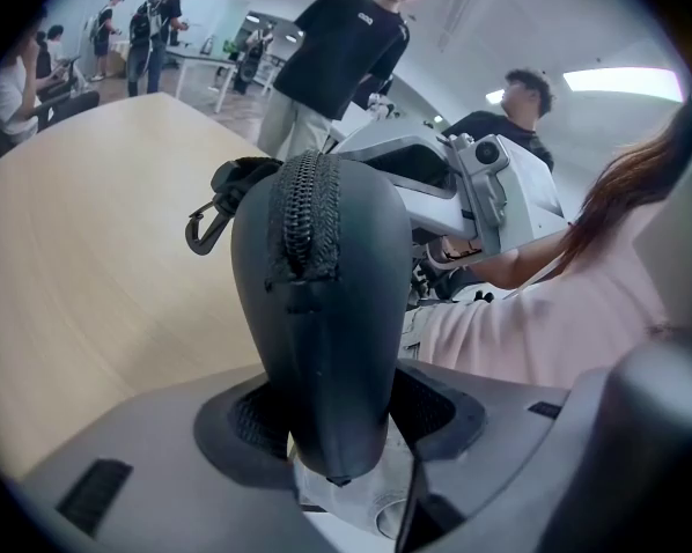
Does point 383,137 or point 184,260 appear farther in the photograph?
point 184,260

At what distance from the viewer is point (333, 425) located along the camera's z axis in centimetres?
6.4

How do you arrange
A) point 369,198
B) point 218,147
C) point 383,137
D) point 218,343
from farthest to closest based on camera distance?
point 218,147 > point 218,343 > point 383,137 > point 369,198

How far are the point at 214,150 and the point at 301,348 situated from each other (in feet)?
1.726

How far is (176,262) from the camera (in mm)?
186

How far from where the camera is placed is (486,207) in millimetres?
109

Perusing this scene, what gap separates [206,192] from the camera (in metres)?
0.259

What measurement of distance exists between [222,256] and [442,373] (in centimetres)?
29.7

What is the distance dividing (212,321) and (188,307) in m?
0.037

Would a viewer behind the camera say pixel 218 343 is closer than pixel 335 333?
No

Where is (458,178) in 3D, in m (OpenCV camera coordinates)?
(0.081, -0.069, 0.103)

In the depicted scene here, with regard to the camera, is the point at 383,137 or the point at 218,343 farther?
the point at 218,343

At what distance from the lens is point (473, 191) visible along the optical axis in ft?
0.348

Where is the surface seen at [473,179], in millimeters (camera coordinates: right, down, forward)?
(95, -71, 103)

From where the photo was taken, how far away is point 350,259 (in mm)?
56

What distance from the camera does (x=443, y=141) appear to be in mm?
96

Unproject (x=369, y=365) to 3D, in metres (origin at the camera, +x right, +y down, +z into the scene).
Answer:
(0.009, 0.034, 0.063)

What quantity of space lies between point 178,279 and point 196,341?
3.49 inches

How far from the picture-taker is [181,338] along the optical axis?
0.512 feet

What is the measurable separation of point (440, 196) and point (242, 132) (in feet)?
8.736

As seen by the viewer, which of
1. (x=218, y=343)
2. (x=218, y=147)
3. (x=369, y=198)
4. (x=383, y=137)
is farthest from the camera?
(x=218, y=147)

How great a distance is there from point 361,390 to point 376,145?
0.125m

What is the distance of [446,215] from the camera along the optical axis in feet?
0.336
